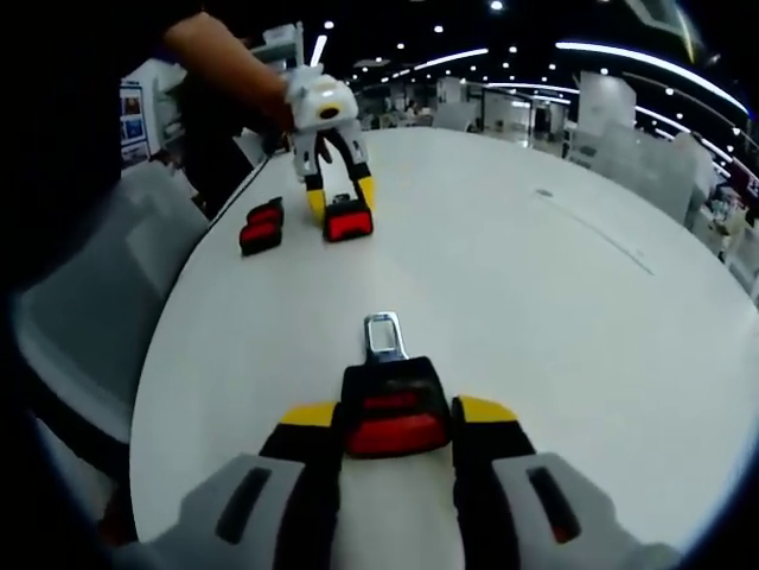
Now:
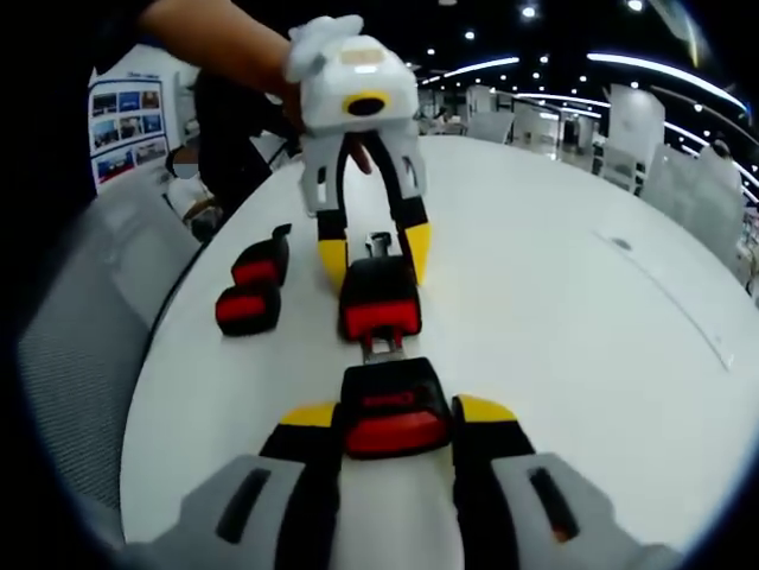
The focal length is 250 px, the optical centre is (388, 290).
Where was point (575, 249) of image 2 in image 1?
[496, 196]
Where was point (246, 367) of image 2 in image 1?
[261, 267]
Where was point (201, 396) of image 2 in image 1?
[227, 288]
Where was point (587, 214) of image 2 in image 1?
[521, 177]
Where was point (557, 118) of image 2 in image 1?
[529, 106]
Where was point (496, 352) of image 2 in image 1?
[417, 241]
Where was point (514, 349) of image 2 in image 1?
[430, 240]
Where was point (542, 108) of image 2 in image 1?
[513, 97]
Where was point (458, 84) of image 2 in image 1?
[428, 76]
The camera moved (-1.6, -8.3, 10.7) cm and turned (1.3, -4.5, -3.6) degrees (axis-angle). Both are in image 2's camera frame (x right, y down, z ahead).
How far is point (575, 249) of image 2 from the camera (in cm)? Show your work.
In image 1: (496, 196)
Lens distortion: too large to triangulate
Estimated depth ≈ 23.7 cm
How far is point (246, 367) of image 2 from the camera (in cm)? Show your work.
In image 1: (261, 267)
Lens distortion: too large to triangulate
Estimated depth ≈ 15.3 cm
